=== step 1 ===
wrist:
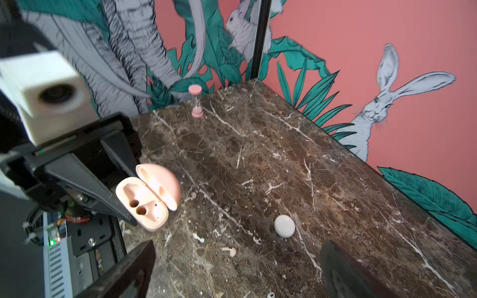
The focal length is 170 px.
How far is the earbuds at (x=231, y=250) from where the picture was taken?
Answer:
36.7 centimeters
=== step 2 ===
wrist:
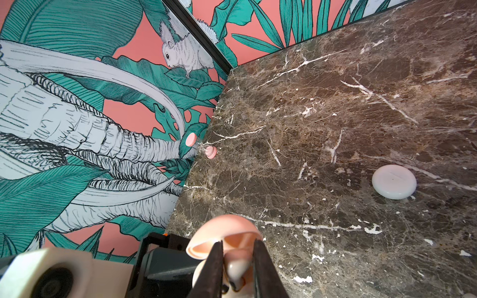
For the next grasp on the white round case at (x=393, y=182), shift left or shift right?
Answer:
Right
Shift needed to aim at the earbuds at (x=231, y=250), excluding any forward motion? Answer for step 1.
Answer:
0.8 centimeters left / 25.4 centimeters down
